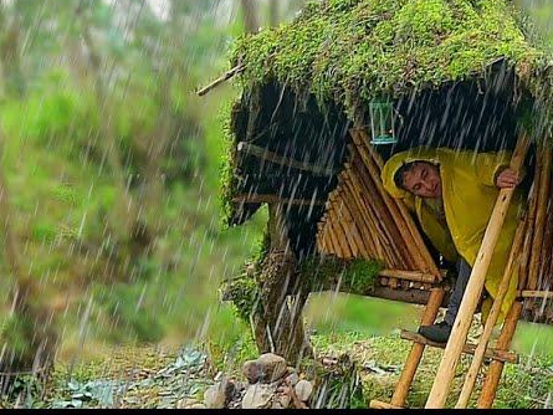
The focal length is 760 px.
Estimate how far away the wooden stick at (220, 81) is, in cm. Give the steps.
Endpoints: (197, 95), (244, 64)
True size ≈ 37.9 cm
Apparent size = √((244 − 197)² + (95 − 64)²) = 56 px
Depth = focal length × true size ÷ apparent size = 760 × 37.9 ÷ 56 = 514.4 cm
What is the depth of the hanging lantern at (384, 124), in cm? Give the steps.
Endpoints: (382, 99), (384, 145)
True size ≈ 27.2 cm
Apparent size = √((384 − 382)² + (145 − 99)²) = 46 px
Depth = focal length × true size ÷ apparent size = 760 × 27.2 ÷ 46 = 449.4 cm
